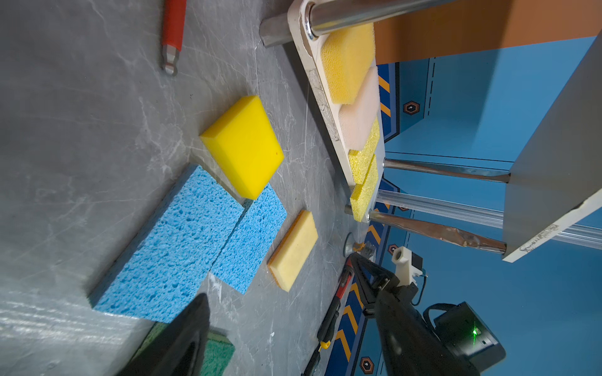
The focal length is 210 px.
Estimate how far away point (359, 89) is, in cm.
28.0
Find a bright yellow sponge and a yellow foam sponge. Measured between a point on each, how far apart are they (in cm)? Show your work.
Bright yellow sponge: pixel (348, 52), depth ~ 23.5 cm
Yellow foam sponge: pixel (241, 143), depth ~ 21.4 cm
Offset in the image plane ~ 15.0 cm
Depth offset = 23.5 - 21.4 = 2.1 cm
Distance = sqrt(offset in the image plane**2 + depth offset**2) = sqrt(15.0**2 + 2.1**2) = 15.1 cm
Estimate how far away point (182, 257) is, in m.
0.192
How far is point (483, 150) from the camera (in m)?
0.619
